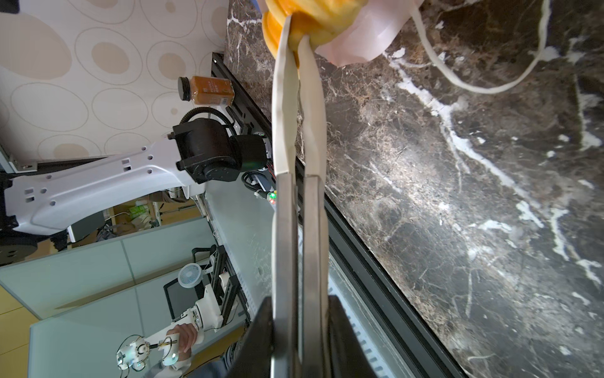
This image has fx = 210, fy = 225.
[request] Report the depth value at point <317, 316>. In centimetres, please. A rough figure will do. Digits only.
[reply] 8
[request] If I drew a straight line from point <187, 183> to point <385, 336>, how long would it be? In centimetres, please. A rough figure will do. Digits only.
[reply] 34
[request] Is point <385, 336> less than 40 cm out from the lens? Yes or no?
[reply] Yes
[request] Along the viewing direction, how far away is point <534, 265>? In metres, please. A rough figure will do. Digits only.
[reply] 0.16
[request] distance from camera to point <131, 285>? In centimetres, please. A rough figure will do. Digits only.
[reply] 248
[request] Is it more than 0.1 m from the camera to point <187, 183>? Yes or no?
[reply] Yes
